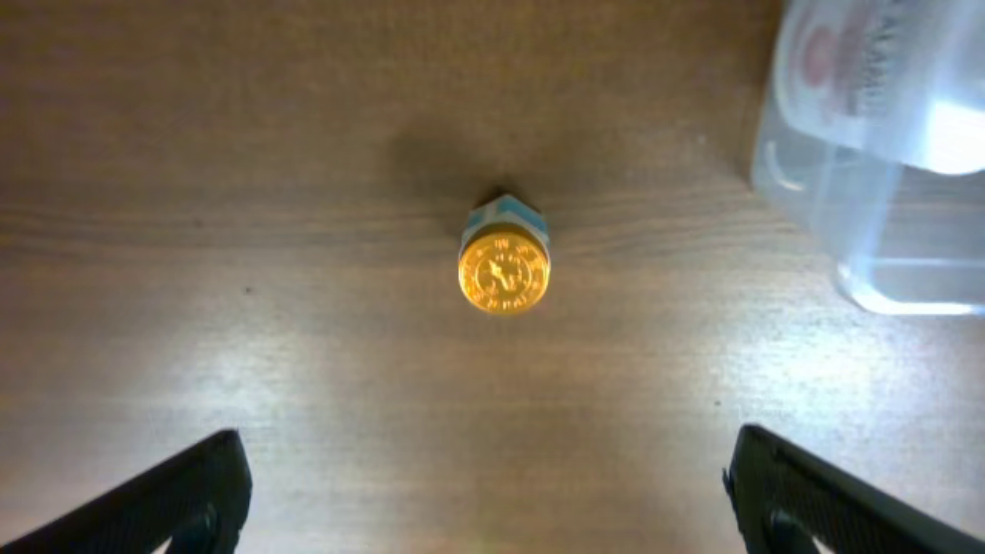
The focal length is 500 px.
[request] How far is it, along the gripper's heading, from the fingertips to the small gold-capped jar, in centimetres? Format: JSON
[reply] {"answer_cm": 12.4}
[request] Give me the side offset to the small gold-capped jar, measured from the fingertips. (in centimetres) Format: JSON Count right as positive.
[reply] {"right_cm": 0.5}
